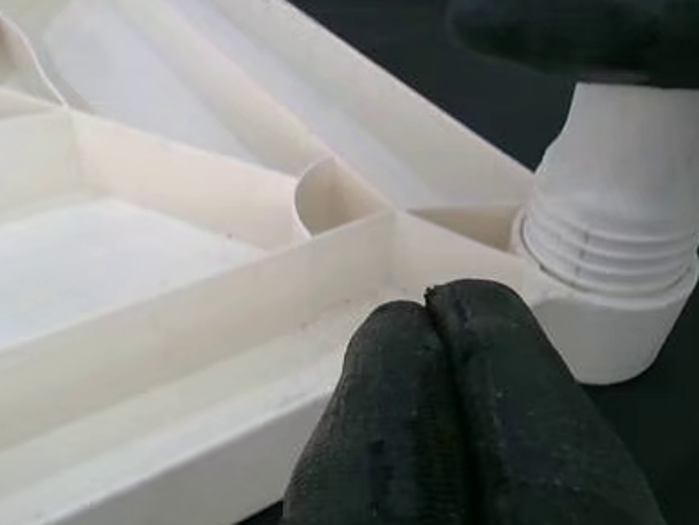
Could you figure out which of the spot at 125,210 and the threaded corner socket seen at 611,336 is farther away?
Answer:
the spot at 125,210
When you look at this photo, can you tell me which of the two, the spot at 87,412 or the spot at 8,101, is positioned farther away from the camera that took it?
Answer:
the spot at 8,101
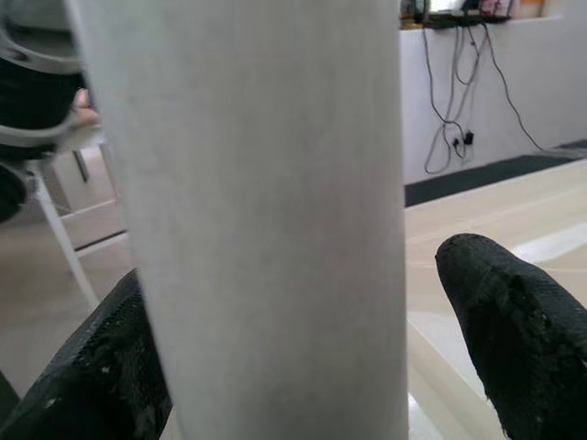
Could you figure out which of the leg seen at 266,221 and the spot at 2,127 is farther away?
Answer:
the spot at 2,127
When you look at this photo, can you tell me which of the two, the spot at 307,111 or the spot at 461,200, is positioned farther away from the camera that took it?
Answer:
the spot at 461,200
